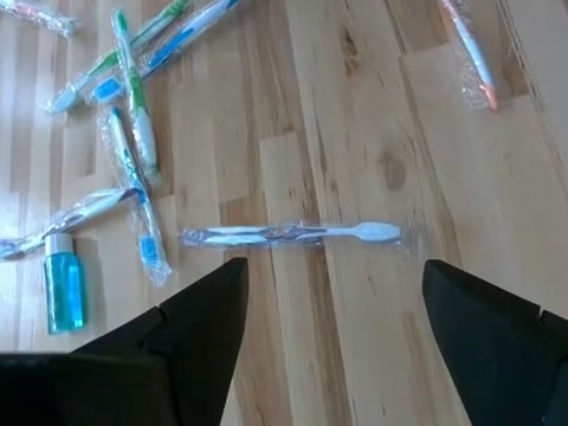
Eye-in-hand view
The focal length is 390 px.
Question: If the gripper were to line up with the toothbrush at pixel (69, 98), would it shift left or right? Tell me briefly.
Answer: Going by the photo, left.

Question: How far does the arm still need to advance before the fingertips are even with the toothbrush at pixel (69, 98)? Roughly is fine. Answer in a sentence.
Answer: The toothbrush at pixel (69, 98) is 33 cm ahead.

